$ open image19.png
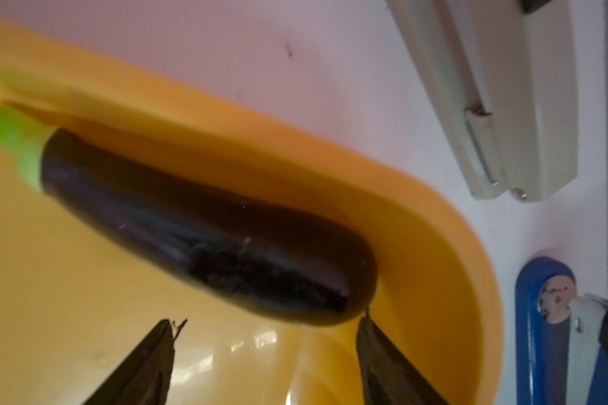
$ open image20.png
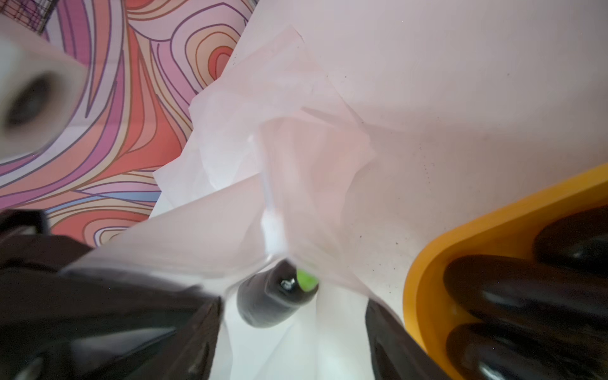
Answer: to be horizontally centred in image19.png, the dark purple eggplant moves right.
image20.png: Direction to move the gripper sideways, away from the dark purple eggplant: left.
